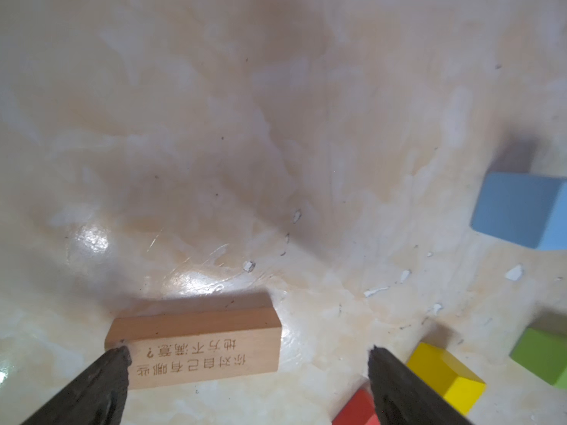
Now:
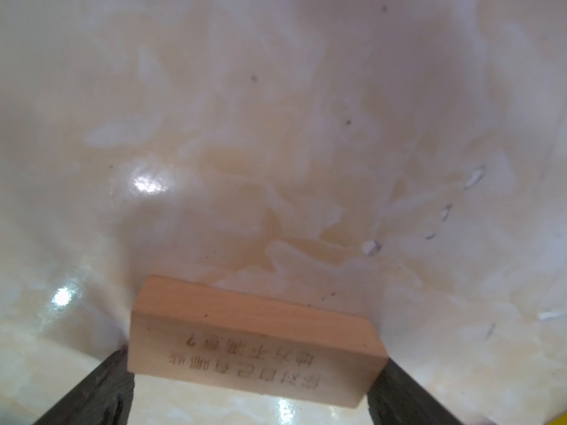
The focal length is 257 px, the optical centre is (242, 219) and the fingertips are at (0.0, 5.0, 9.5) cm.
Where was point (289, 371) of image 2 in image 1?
[222, 356]
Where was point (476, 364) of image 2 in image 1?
[340, 335]
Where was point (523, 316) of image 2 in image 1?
[355, 296]
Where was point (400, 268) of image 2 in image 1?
[271, 276]
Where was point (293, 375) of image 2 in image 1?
[226, 358]
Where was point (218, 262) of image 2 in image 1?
[153, 295]
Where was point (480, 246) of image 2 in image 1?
[313, 255]
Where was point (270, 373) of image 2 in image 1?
[210, 361]
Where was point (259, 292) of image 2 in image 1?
[183, 310]
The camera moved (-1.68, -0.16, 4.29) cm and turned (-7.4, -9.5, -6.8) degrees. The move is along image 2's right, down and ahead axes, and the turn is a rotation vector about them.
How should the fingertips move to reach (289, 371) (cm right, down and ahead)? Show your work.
Same point in image 1: (222, 356)
Lens distortion: small
Corrected for the turn = (222, 356) rotated by (7.4, 9.5, 6.8) degrees = (251, 315)
Parallax in y = 315 − 371 = -56 px
Pixels from centre = 315 − 219 = 96 px
Depth = (focal length × move down − pixels from centre × move ahead) / parallax = (257 × (-0.16) − 96 × 4.29) / (-56) = (-41.12 − 411.84) / (-56) = -452.96 / (-56) = 8.1 cm
Right of the camera ≈ 1.5 cm
Down from the camera ≈ 4.5 cm
Offset = (right, down, depth) − fingertips = (1.5, 4.5, 8.1) − (0.0, 5.0, 9.5) = (1.5, -0.5, -1.4) cm
Would the fingertips close on that exact spot? maybe
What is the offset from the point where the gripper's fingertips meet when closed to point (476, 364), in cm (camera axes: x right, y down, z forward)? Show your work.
Same point in image 1: (340, 335)
Lens distortion: small
Corrected for the turn = (340, 335) rotated by (7.4, 9.5, 6.8) degrees = (372, 317)
Parallax in x = 372 − 476 = -104 px
Pixels from centre = 372 − 242 = 130 px
Depth = (focal length × move right − pixels from centre × move ahead) / parallax = (257 × (-1.68) − 130 × 4.29) / (-104) = (-431.76 − 557.7) / (-104) = -989.46 / (-104) = 9.5 cm
Right of the camera ≈ 8.7 cm
Down from the camera ≈ 5.1 cm
Offset = (right, down, depth) − fingertips = (8.7, 5.1, 9.5) − (0.0, 5.0, 9.5) = (8.7, 0.1, 0.0) cm
Would the fingertips close on that exact spot? no
